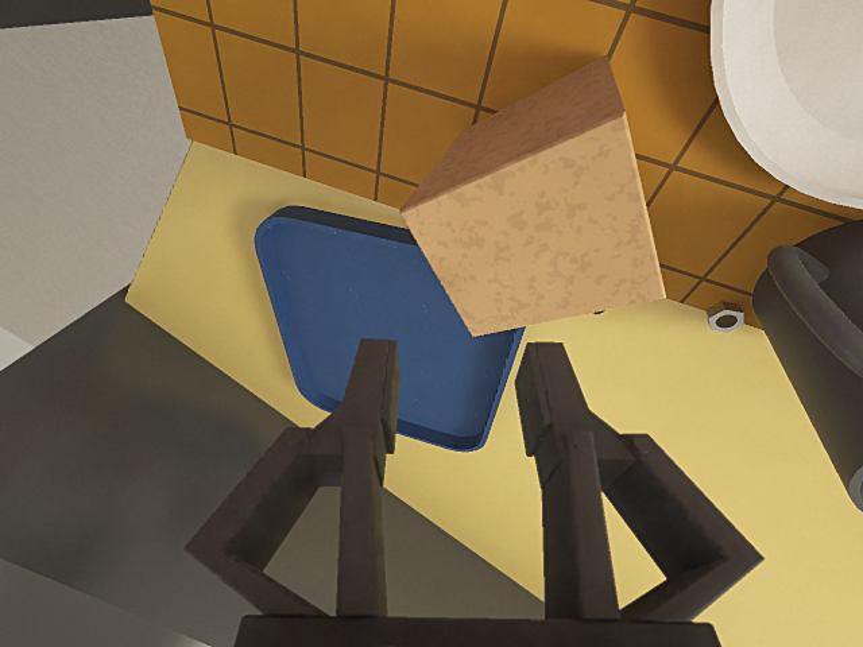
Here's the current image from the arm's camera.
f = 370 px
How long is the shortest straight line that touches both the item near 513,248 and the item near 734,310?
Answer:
about 9.3cm
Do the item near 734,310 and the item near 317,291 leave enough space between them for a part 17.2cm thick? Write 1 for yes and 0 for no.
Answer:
0
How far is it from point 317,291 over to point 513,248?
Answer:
about 22.4cm
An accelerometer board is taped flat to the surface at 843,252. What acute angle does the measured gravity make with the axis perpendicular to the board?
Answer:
about 90°
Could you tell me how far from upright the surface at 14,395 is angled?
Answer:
about 0°
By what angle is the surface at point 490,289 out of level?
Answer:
about 0°
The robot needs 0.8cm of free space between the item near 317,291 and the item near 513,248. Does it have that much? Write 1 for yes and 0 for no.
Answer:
1
